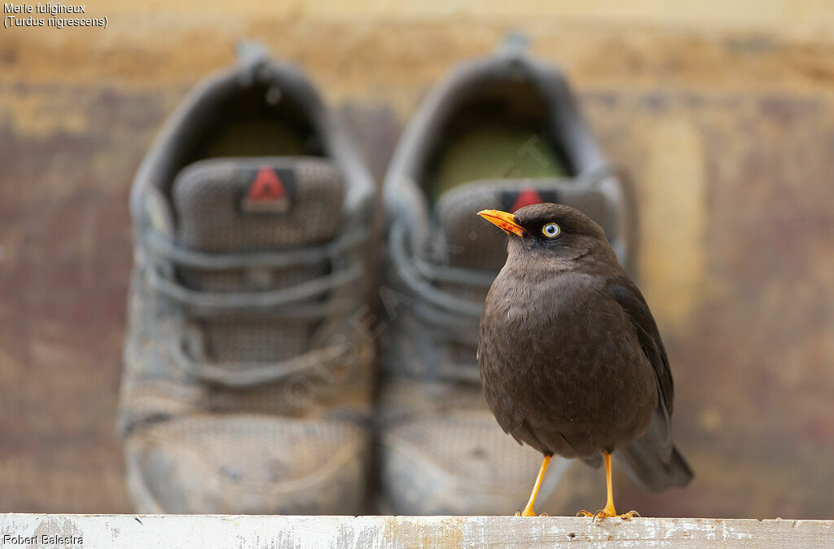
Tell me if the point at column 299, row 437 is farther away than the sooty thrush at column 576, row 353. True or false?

True

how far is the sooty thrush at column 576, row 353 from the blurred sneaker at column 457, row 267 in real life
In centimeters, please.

23.2 cm

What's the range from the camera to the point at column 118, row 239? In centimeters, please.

85.9 cm

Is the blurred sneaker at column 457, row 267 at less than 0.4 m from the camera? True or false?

False

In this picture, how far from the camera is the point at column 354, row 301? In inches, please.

30.3 in

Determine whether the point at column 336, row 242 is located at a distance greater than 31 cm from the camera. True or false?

True

